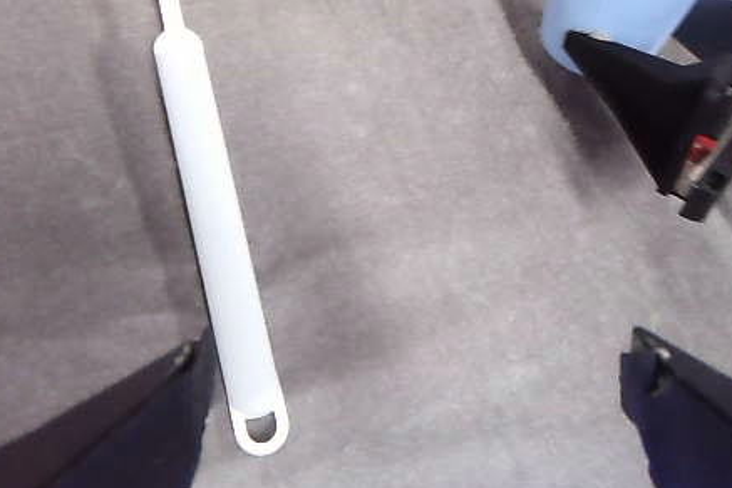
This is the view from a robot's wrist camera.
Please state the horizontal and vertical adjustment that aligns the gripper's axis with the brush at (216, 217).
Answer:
The gripper should go 77 millimetres to the left and 34 millimetres down.
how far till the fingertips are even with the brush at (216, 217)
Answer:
Something like 152 millimetres.
